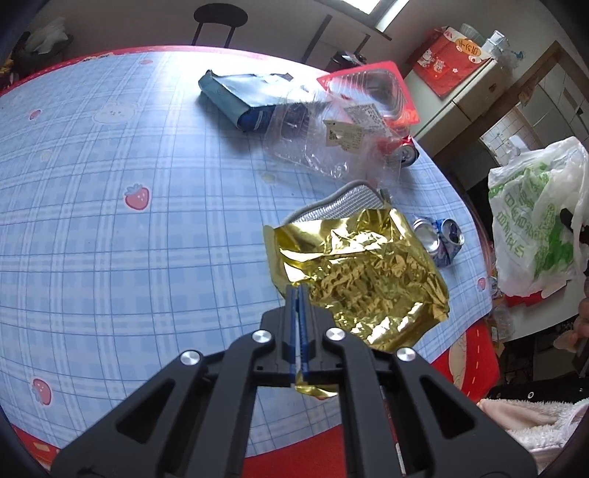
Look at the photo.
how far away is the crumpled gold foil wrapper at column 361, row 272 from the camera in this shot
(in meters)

approximately 0.127 meters

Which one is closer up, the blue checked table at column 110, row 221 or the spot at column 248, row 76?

the blue checked table at column 110, row 221

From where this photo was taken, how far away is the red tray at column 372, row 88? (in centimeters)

approximately 25.4 centimeters

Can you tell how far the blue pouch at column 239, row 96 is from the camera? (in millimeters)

approximately 225 millimeters

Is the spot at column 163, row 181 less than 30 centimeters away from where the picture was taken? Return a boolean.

true

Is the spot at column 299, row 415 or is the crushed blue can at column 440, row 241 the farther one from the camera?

the crushed blue can at column 440, row 241

